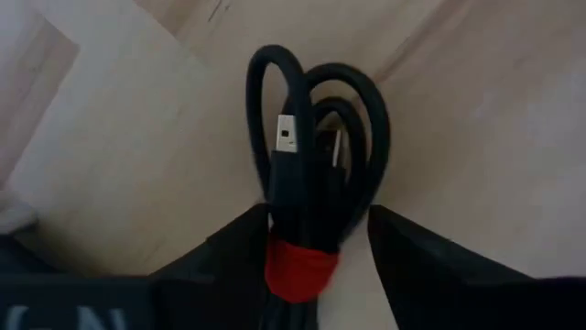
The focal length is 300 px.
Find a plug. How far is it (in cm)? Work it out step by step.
Position in the image: (287, 137)
Edge pixels: (287, 115), (287, 206)
Span in pixels = 206 − 115 = 91 px
Real span ≈ 2.9 cm
Depth = focal length × real span / span in pixels = 300 × 2.9 / 91 = 9.6 cm
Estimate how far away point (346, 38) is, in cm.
10.9
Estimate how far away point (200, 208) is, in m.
0.134
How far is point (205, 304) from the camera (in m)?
0.048
